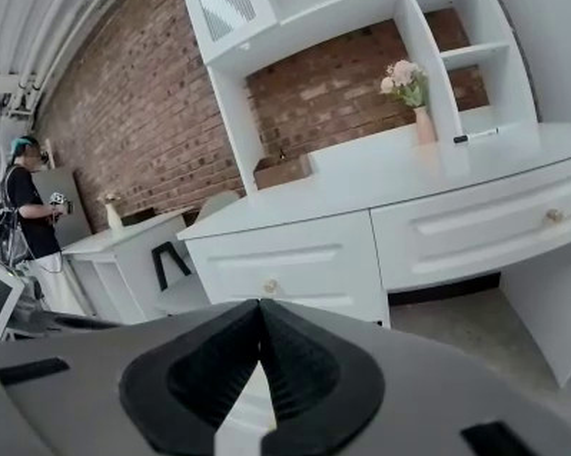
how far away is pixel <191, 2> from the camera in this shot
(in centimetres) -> approx. 51.1 centimetres
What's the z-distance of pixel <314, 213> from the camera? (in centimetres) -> approx. 34.7 centimetres
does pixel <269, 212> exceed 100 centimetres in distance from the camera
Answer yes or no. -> no
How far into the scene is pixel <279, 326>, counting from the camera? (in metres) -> approx. 0.094 metres
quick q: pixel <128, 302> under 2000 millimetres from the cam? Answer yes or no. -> yes
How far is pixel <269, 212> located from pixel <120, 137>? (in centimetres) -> approx. 158.9 centimetres
